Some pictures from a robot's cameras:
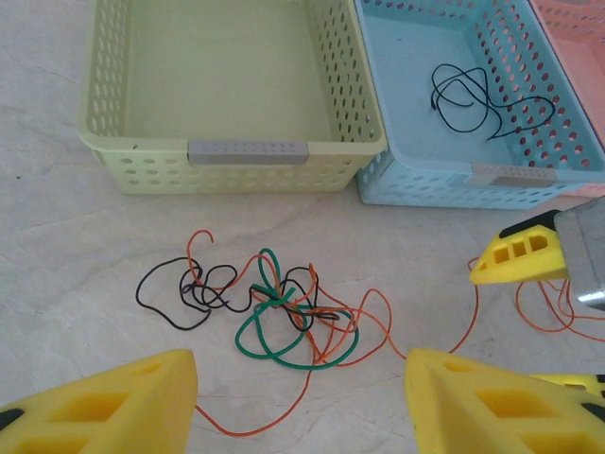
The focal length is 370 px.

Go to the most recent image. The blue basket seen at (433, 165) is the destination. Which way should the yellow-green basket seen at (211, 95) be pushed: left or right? right
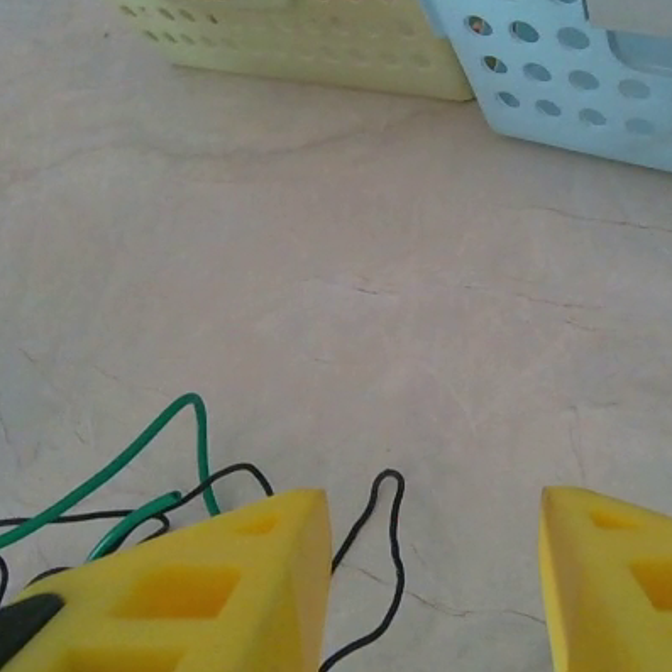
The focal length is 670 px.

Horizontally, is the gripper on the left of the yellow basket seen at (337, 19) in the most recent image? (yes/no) No
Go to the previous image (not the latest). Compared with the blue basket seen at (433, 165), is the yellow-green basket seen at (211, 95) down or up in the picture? up
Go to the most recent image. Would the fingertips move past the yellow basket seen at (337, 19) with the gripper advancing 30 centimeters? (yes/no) Yes
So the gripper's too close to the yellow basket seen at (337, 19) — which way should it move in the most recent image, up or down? down
